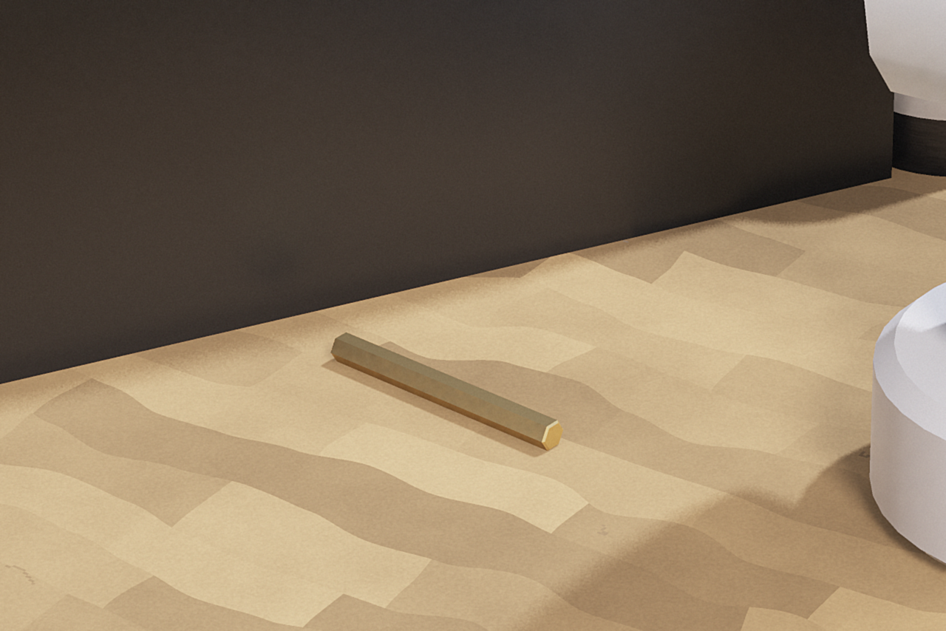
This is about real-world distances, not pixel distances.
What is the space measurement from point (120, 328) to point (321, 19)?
81mm

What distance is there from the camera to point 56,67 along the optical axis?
670mm

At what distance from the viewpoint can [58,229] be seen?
686 millimetres

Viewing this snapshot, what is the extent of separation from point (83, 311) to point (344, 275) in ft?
0.200

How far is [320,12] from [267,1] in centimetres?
1.3

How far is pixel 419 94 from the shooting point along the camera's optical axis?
708mm

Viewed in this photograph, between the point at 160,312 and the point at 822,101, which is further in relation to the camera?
the point at 822,101

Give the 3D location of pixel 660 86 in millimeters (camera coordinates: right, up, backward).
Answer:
(43, 52, -732)

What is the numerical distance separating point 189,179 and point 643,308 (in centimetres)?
10.6

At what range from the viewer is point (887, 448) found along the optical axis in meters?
0.623

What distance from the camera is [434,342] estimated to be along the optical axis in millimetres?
707

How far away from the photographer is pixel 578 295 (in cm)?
72.4

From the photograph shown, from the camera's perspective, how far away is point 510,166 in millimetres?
725

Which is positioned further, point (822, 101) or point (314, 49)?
point (822, 101)

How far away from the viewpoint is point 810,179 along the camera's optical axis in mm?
761

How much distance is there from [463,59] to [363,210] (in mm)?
41

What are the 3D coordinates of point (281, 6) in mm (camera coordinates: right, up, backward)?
(-41, 66, -684)

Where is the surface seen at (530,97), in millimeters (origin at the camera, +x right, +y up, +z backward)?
(13, 49, -719)

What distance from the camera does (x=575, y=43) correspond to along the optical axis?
2.355 ft

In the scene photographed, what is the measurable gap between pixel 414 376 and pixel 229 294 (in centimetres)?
5.3
